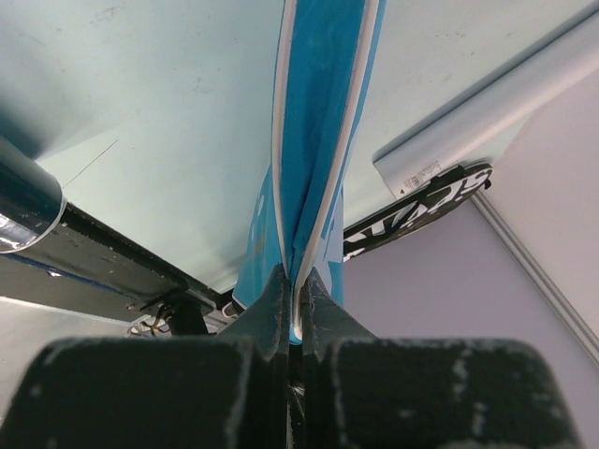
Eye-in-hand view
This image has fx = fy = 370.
Question: Depth reading at the spot at pixel x=275, y=296? Give it in centimeters. Return JSON.
Answer: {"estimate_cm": 10.6}

Question: At what distance from the camera does the spot at pixel x=561, y=180 appear? Give it in centimeters. Return JSON.
Answer: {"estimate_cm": 73.5}

Question: From this vantage point, how far off is the spot at pixel x=32, y=99? Give it in centimeters. Return JSON.
Answer: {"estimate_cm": 23.4}

Question: Depth check: which is nearer the camera, the spot at pixel x=505, y=234 or the spot at pixel x=94, y=110? Return JSON.
Answer: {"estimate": "spot at pixel x=94, y=110"}

